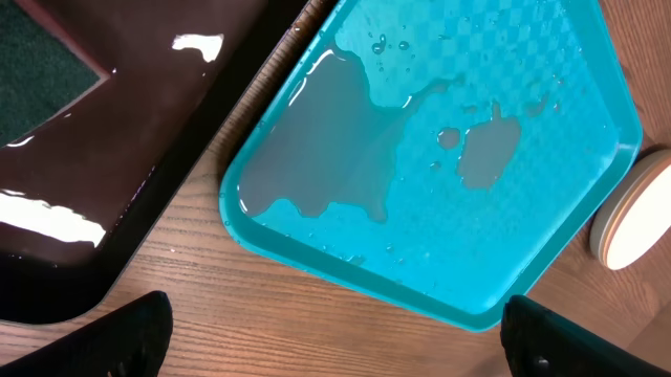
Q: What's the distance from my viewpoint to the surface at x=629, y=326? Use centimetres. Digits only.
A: 74.7
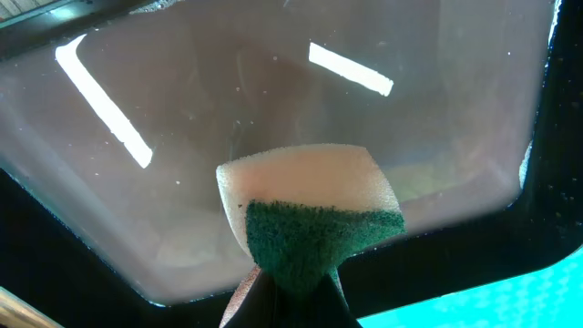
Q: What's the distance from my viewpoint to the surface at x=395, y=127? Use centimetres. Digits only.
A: 14.8
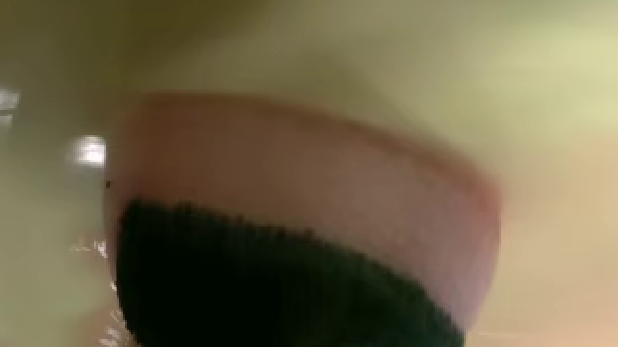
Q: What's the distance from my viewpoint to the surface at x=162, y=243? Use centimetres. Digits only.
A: 8.1
